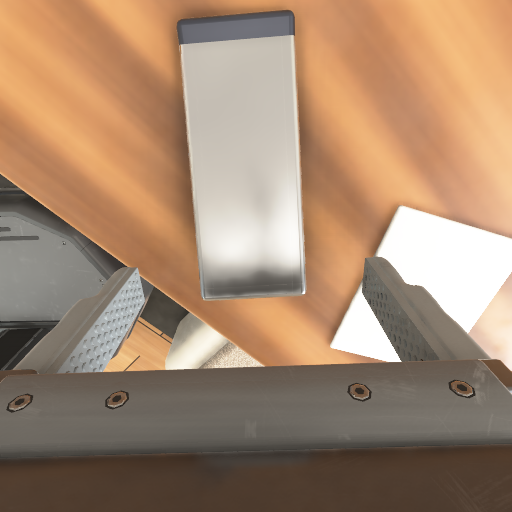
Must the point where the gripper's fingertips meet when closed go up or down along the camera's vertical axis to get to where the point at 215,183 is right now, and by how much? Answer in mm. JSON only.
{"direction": "up", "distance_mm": 44}

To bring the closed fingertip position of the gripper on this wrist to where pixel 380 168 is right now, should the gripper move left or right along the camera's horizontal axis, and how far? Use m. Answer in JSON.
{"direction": "right", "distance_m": 0.066}

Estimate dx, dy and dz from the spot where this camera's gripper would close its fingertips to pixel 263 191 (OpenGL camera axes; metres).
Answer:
(0.006, 0.041, 0.019)

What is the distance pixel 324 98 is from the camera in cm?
15.3

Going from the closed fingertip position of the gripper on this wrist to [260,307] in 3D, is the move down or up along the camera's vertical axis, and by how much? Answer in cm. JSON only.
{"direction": "down", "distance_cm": 2.0}

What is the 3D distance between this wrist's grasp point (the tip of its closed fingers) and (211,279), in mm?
22

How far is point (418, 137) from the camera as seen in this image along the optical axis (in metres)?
0.16

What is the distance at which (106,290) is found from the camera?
13.9 centimetres

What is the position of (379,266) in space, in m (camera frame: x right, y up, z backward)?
(0.056, -0.005, -0.148)

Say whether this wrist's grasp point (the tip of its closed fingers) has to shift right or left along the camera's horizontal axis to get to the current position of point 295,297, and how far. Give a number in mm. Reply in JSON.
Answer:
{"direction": "right", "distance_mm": 26}

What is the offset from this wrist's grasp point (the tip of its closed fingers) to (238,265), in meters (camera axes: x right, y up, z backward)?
(-0.006, 0.008, 0.014)

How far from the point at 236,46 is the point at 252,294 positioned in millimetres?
107

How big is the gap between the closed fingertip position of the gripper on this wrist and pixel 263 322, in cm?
5.4

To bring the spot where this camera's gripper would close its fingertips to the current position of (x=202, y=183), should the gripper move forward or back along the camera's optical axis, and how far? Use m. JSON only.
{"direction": "back", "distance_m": 0.018}

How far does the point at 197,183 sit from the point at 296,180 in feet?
0.14

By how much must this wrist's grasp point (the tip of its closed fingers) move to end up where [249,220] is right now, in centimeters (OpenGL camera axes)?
(-0.1, 2.8, 1.7)

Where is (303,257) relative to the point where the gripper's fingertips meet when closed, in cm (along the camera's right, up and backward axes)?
(2.4, 1.1, 1.4)

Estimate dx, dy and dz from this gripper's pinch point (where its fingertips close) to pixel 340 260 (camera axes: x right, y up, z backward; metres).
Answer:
(0.051, 0.009, -0.025)

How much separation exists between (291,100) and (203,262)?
0.08 metres

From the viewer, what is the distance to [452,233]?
17.8 cm
